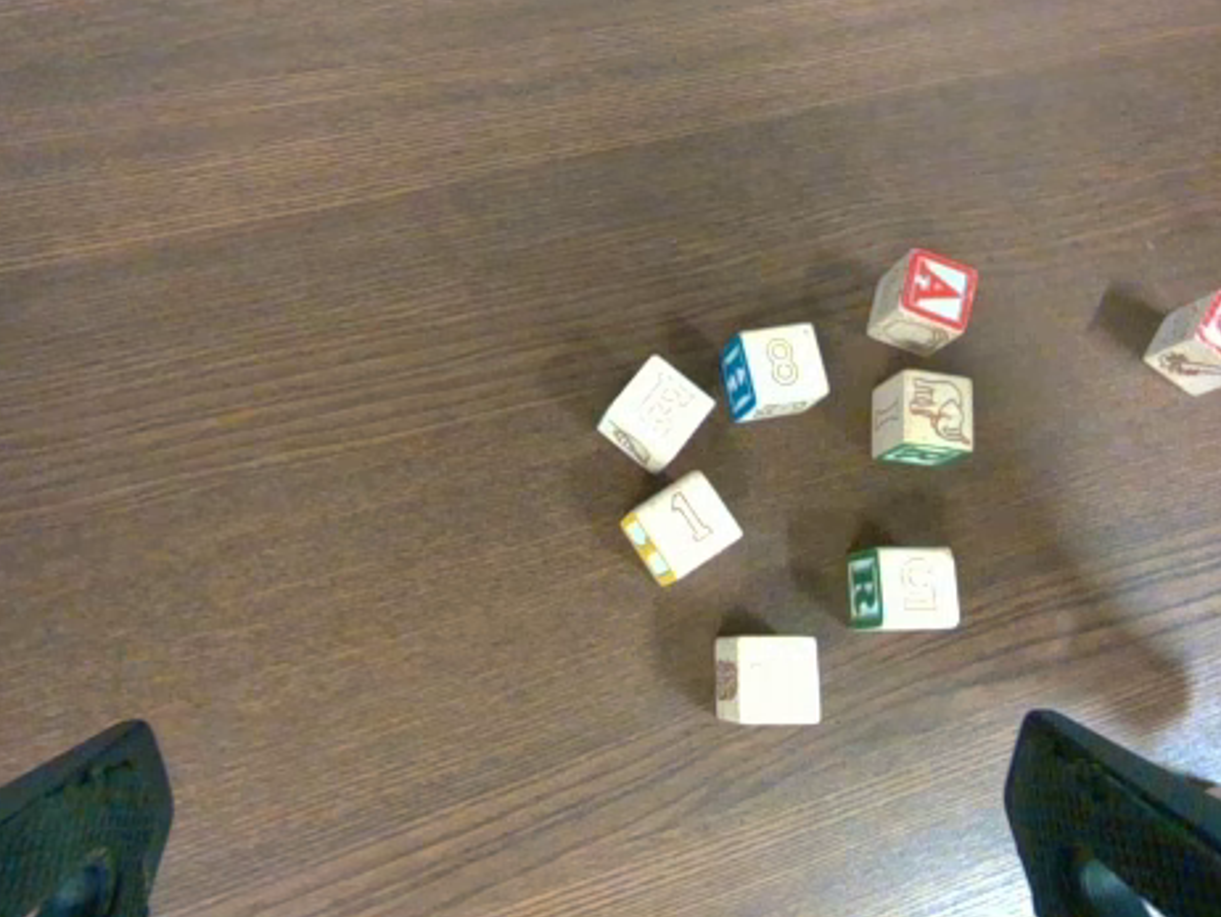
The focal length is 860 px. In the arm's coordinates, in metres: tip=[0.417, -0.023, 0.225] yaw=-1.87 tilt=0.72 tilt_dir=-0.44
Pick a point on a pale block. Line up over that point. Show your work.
Pale block: pixel (765, 661)
Going straight down, the gripper lands at: (515, 712)
Error right in the picture ~ 0.089 m
Error up in the picture ~ 0.018 m
Picture right, in the arm's axes = (cos(yaw), sin(yaw)) = (cos(-1.87), sin(-1.87)) = (-0.295, -0.956)
Picture up, in the arm's axes = (-sin(yaw), cos(yaw)) = (0.956, -0.295)
Move = error right * picture right + error up * picture up = 0.089 * (-0.295, -0.956) + 0.018 * (0.956, -0.295) = (-0.009, -0.090) m
Target = tip + move = (0.417, -0.023) + (-0.009, -0.090) = (0.408, -0.113) m
Distance to move = sqrt((-0.009)**2 + (-0.090)**2) = 0.090 m
Lined up to begin with (within 0.02 m)? 0.090 >= 0.02, so no
